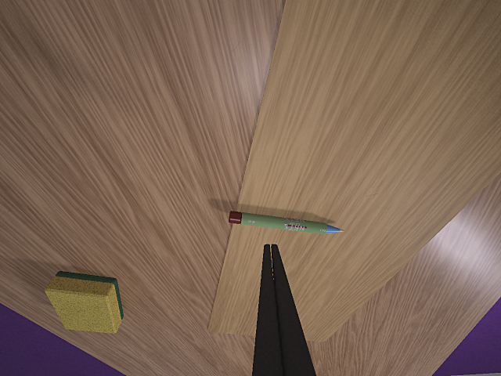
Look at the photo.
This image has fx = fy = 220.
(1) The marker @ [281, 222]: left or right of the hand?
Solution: For the marker @ [281, 222], it's right.
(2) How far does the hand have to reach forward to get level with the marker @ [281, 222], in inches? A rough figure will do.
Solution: 2 inches.
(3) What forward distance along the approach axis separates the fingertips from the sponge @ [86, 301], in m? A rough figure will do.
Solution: 0.03 metres more.
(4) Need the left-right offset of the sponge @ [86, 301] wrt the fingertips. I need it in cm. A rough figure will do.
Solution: 21 centimetres left, approximately.
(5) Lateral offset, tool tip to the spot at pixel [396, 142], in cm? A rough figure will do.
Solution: Best guess: 10 centimetres right.
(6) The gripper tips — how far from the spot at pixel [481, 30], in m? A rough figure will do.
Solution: I'd put it at 0.18 metres.
